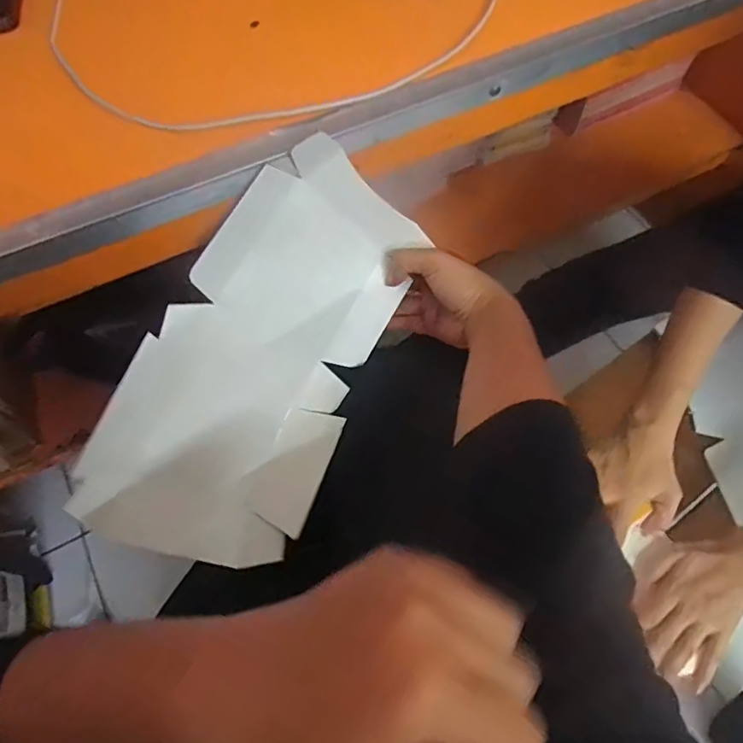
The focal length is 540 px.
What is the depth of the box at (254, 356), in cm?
41.1
